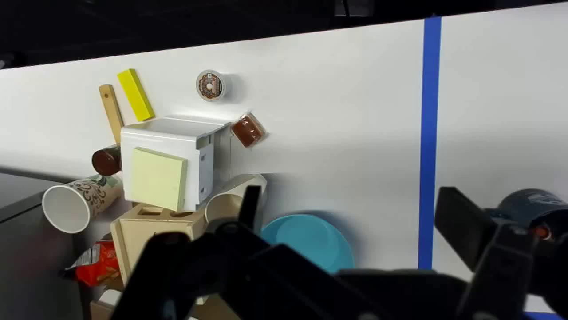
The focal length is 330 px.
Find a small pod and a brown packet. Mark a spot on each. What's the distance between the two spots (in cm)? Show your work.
Small pod: pixel (211, 85), depth ≈ 52.2 cm
Brown packet: pixel (248, 130), depth ≈ 56.5 cm
Offset across the image ≈ 8.7 cm
Depth offset = 56.5 - 52.2 = 4.3 cm
Straight-line distance = sqrt(offset across the image^2 + depth offset^2) = sqrt(8.7^2 + 4.3^2) = 9.7 cm
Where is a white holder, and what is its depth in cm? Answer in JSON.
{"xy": [201, 169], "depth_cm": 47.4}
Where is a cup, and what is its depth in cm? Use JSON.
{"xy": [525, 204], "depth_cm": 47.1}
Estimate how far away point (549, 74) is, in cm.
46.0
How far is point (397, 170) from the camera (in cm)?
54.4
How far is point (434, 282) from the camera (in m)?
0.092
